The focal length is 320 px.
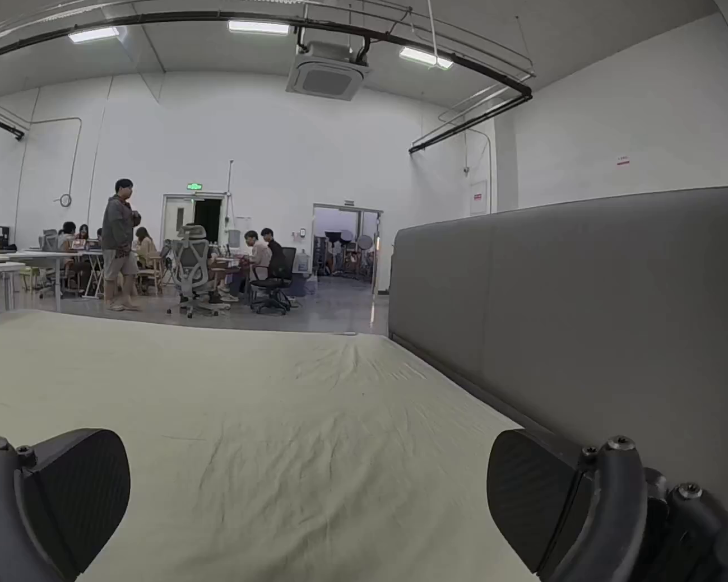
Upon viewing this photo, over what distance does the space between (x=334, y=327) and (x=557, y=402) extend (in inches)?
139.25

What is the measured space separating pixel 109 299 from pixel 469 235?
15.220 feet

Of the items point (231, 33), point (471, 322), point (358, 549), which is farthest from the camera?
point (231, 33)

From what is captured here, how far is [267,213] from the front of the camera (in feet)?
21.949

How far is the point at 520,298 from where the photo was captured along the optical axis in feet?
2.380

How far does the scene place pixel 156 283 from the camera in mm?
4746

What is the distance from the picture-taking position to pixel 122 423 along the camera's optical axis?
468 mm

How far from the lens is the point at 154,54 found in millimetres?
4510

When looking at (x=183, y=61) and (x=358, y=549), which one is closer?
(x=358, y=549)

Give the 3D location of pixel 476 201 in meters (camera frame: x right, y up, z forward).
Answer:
(2.943, 2.233, 7.770)

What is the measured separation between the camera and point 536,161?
631.9cm

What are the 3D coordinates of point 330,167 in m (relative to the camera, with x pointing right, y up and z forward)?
(-0.711, 2.873, 7.043)

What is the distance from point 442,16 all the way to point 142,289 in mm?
7064

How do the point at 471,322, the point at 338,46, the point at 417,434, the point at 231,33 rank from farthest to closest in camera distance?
1. the point at 231,33
2. the point at 338,46
3. the point at 471,322
4. the point at 417,434

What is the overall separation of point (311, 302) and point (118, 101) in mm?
6723

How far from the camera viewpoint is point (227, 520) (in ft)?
1.073

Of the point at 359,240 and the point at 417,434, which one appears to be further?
the point at 359,240

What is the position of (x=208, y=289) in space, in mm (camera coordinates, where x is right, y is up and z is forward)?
(-1943, 3, 3662)

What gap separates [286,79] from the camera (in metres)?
6.403

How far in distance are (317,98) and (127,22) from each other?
5.098m

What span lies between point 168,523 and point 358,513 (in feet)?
0.853

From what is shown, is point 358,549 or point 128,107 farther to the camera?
point 128,107

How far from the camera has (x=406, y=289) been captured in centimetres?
134.1
